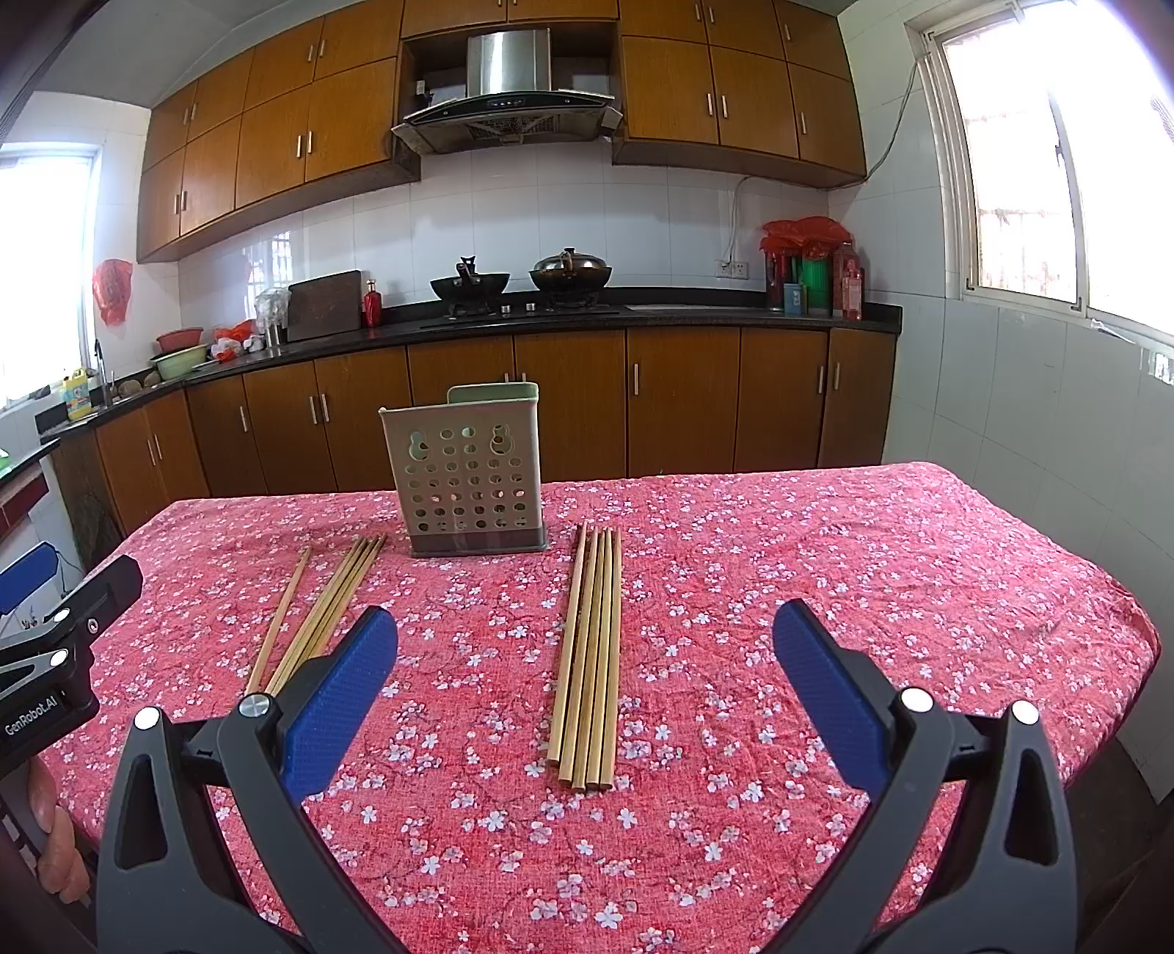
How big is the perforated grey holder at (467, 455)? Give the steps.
Actual size ≈ 15.8 cm
Edge pixels: (458, 386), (467, 554)
Size in the image = √((467 - 458)² + (554 - 386)²) = 168 px
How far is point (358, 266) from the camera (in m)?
1.827
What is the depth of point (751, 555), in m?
0.391
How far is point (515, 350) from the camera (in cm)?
149.0
